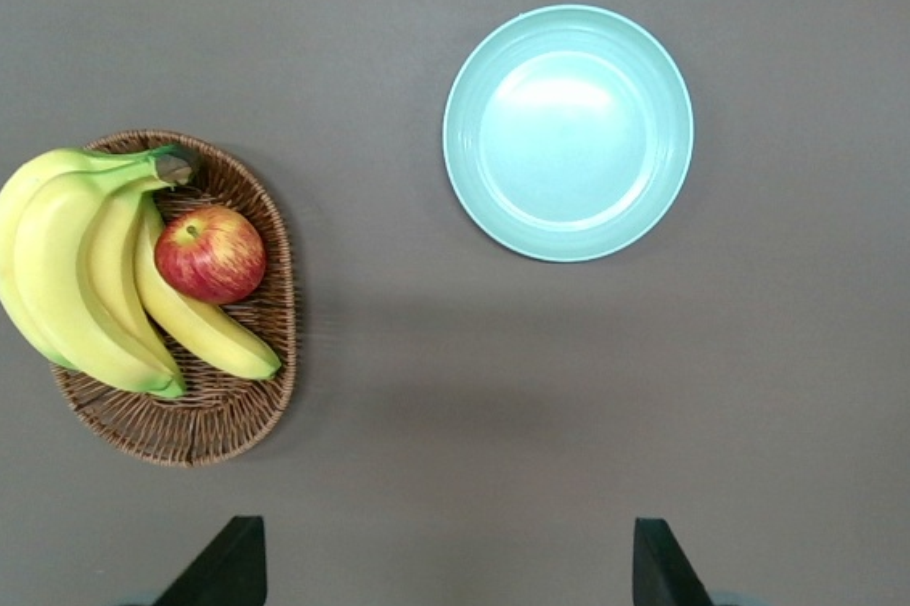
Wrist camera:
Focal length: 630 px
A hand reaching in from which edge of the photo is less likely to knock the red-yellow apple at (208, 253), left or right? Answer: Right
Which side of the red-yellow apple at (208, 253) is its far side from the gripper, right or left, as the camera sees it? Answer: Left
